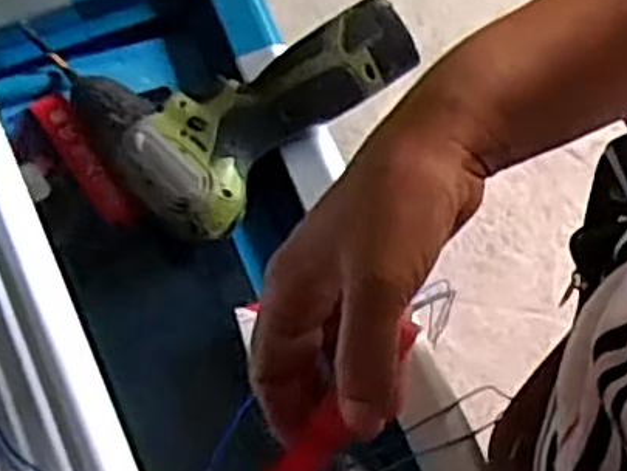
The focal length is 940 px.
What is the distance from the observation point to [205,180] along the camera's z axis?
56.7 centimetres

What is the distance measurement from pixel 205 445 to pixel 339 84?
0.23 meters

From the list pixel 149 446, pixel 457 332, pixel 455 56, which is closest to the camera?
pixel 455 56

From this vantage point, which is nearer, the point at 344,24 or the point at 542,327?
the point at 344,24

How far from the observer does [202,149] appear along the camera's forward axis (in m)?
0.58

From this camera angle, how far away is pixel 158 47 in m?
0.67

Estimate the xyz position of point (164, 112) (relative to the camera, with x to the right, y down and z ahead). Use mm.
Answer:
(-89, -75, 595)

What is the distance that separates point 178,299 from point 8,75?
191 mm

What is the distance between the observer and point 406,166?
1.103ft

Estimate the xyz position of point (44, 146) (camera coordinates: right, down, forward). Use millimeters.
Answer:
(-169, -57, 629)

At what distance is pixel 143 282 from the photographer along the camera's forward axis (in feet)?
1.97

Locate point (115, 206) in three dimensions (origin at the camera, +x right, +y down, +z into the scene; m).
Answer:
(-0.124, -0.018, 0.620)

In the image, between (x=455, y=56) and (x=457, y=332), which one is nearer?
(x=455, y=56)

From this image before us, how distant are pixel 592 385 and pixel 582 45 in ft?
0.47

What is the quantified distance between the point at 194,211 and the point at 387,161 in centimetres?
24.5

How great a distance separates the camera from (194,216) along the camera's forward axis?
566 mm

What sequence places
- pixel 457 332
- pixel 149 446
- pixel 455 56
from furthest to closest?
pixel 457 332, pixel 149 446, pixel 455 56

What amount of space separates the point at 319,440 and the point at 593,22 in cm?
19.5

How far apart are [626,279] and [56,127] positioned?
38.7 centimetres

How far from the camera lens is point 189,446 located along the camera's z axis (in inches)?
22.15

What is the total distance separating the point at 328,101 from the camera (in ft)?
1.89

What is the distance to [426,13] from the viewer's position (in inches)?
64.33

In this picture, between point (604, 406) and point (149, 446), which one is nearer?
point (604, 406)
